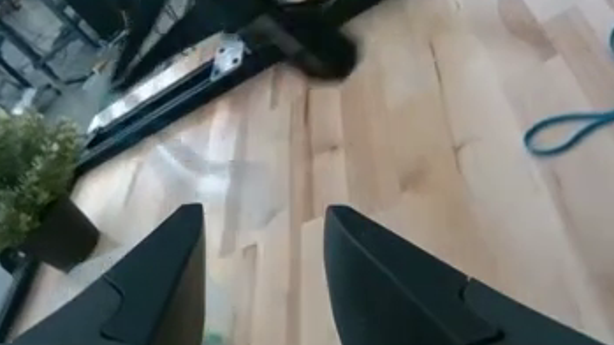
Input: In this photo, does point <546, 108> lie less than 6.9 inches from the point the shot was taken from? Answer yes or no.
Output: no
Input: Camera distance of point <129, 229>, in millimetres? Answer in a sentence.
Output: The estimated depth of point <129, 229> from the camera is 637 millimetres.
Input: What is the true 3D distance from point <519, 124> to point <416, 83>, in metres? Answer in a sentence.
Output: A straight line from point <519, 124> to point <416, 83> would be 0.116 metres long.
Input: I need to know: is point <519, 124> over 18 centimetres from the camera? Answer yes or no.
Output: yes
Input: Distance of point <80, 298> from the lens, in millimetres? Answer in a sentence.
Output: Point <80, 298> appears at a camera distance of 67 millimetres.
